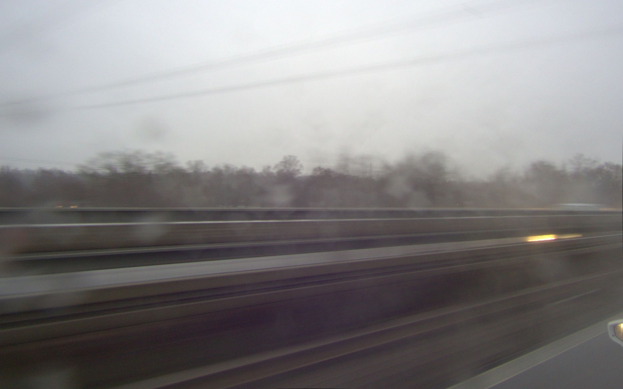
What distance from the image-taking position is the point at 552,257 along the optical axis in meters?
6.86

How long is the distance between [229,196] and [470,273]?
3.88 metres

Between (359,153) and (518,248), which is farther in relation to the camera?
(359,153)

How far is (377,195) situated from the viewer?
1054 inches

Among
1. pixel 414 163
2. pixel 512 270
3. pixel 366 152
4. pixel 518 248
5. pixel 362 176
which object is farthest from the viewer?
pixel 414 163

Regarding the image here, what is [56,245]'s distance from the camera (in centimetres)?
226

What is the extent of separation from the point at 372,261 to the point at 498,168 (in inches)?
1538

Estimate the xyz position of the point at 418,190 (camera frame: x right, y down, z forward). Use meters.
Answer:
(10.14, -0.57, 31.07)

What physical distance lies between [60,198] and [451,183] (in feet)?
111

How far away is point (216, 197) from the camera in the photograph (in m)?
4.12

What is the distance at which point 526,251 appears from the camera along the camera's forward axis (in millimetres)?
5383

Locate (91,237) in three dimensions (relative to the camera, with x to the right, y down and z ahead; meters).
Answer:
(-1.66, 0.29, 2.38)

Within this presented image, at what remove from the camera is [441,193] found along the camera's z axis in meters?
30.9

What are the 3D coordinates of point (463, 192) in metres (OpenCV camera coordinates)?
(15.43, -0.47, 32.88)

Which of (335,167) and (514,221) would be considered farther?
(335,167)

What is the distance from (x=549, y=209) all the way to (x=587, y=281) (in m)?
3.25

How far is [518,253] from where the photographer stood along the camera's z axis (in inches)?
204

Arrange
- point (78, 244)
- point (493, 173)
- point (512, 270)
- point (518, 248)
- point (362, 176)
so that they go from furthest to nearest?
point (493, 173)
point (362, 176)
point (512, 270)
point (518, 248)
point (78, 244)

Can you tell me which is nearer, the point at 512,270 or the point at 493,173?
the point at 512,270

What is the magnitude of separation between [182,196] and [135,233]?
45.0 inches

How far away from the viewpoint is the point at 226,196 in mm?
4249

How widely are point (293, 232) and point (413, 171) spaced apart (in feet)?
96.5

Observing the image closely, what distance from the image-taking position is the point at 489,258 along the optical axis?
4.74 meters
